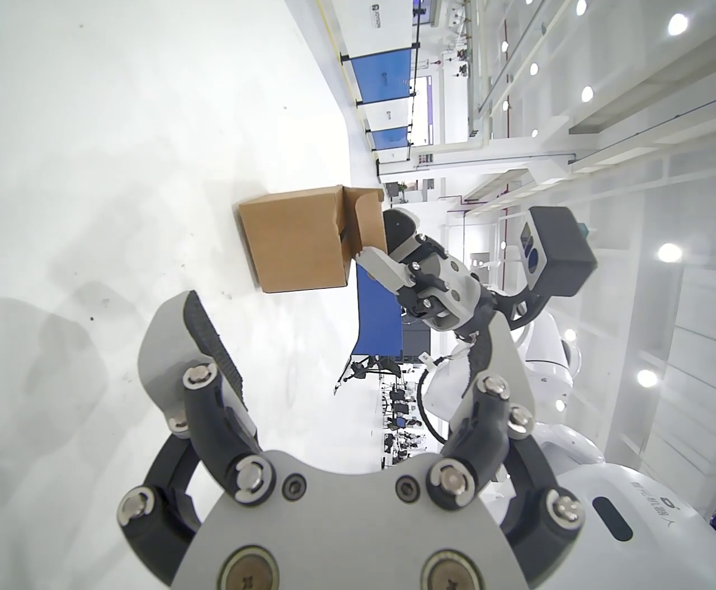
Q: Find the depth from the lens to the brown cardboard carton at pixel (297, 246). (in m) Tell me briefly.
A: Close to 0.231 m.
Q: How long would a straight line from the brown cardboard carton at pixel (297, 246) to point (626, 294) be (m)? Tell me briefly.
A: About 5.089 m apart.
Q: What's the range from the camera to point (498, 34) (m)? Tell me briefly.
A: Estimated at 4.901 m.
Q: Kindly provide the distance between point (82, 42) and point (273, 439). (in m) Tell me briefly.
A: I get 0.319 m.
